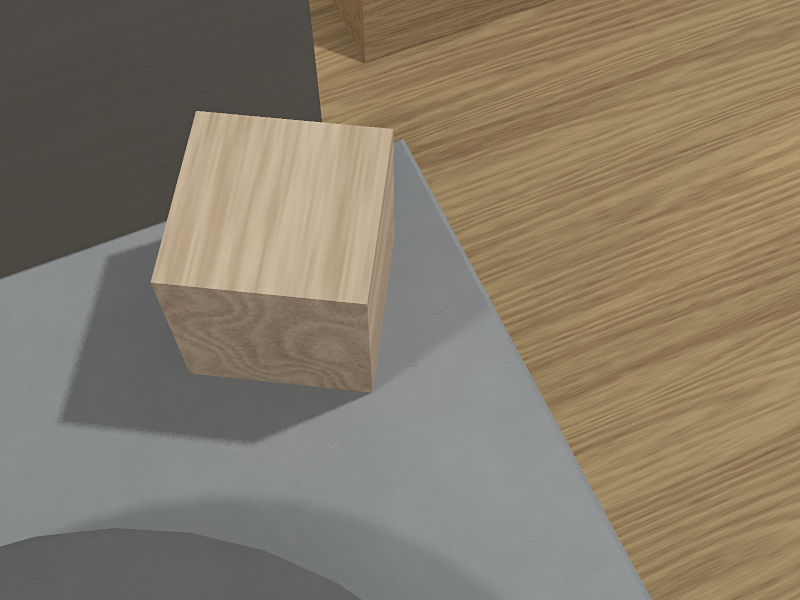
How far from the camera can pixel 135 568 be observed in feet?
0.857

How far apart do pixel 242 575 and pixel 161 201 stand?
32.0cm

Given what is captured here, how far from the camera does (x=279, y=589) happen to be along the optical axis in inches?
10.14

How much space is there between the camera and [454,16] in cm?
141.3

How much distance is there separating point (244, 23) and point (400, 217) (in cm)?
17.2

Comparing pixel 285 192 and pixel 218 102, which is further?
pixel 218 102

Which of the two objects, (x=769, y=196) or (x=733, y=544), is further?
(x=769, y=196)

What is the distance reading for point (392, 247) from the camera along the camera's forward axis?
13.00 inches

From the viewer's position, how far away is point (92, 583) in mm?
261

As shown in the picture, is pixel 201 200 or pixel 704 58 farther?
pixel 704 58

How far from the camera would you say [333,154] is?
28.1 centimetres

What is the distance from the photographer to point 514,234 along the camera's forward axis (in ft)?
4.222

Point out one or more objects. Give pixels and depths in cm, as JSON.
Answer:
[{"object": "cube", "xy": [279, 250], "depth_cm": 26.7}]

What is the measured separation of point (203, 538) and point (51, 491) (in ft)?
0.193

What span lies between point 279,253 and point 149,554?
0.083 m

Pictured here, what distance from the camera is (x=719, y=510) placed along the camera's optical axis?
1118 millimetres

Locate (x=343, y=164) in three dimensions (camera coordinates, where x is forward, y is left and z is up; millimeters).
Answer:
(280, 15, 37)

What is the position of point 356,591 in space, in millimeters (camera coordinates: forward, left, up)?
(280, 12, -79)
